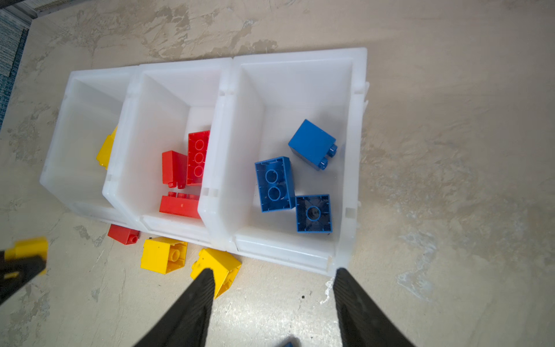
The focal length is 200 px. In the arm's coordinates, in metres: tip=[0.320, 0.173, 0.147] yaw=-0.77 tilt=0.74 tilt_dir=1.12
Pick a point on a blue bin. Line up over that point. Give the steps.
Blue bin: pixel (285, 249)
Going straight down, the gripper lands at: (301, 255)
Error right in the image ≈ -0.015 m
Error up in the image ≈ 0.004 m
Image right, in the arm's axes = (cos(yaw), sin(yaw)) = (cos(-0.77), sin(-0.77)) = (0.718, -0.696)
Image up, in the arm's axes = (-sin(yaw), cos(yaw)) = (0.696, 0.718)
Move = error right × image right + error up × image up = -0.015 × (0.718, -0.696) + 0.004 × (0.696, 0.718) = (-0.008, 0.013) m
Goal = tip + move = (0.320, 0.173) + (-0.008, 0.013) = (0.312, 0.186) m
Length of the move = √((-0.008)² + 0.013²) = 0.015 m
Lined up to begin with (within 0.02 m)? 0.015 < 0.02, so yes
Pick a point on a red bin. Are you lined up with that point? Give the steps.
Red bin: pixel (170, 225)
Going straight down, the gripper lands at: (301, 255)
Error right in the image ≈ -0.149 m
Error up in the image ≈ 0.023 m
Image right, in the arm's axes = (cos(yaw), sin(yaw)) = (cos(-0.77), sin(-0.77)) = (0.718, -0.696)
Image up, in the arm's axes = (-sin(yaw), cos(yaw)) = (0.696, 0.718)
Move = error right × image right + error up × image up = -0.149 × (0.718, -0.696) + 0.023 × (0.696, 0.718) = (-0.091, 0.120) m
Goal = tip + move = (0.320, 0.173) + (-0.091, 0.120) = (0.229, 0.293) m
Length of the move = √((-0.091)² + 0.120²) = 0.151 m
Lined up (within 0.02 m)? 0.151 ≥ 0.02, so no
